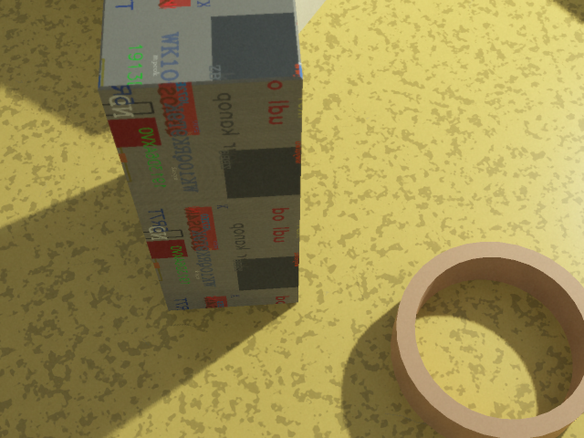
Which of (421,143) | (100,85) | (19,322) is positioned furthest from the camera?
(421,143)

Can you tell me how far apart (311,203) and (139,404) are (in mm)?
132

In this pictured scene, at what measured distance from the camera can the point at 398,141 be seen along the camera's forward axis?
440 millimetres

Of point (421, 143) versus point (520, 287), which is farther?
point (421, 143)

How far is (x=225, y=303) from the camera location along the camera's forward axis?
1.271 feet

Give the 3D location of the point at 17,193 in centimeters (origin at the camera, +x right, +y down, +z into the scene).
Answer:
(-14.2, -1.3, 42.4)

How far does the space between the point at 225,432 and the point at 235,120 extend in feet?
0.524

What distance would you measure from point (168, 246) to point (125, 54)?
0.339 ft

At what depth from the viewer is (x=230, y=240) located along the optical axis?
1.096 feet

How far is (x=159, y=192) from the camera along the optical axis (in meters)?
0.299

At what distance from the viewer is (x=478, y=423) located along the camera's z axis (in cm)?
34.0

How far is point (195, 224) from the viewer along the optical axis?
32.1 cm

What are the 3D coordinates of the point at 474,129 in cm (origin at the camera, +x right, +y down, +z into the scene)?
(9.9, -4.9, 44.5)

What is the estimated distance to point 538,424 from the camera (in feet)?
1.115

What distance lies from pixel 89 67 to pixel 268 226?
0.196 m

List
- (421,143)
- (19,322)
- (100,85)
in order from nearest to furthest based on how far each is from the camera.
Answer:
(100,85) < (19,322) < (421,143)

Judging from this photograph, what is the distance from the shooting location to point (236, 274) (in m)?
0.361

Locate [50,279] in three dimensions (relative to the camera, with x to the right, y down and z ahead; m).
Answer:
(-0.118, 0.030, 0.399)

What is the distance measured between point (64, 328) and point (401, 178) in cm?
18.5

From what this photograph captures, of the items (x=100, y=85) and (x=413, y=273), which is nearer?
(x=100, y=85)

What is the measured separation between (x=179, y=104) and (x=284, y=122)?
35 millimetres

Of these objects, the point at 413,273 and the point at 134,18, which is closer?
the point at 134,18

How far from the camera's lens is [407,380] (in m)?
0.356
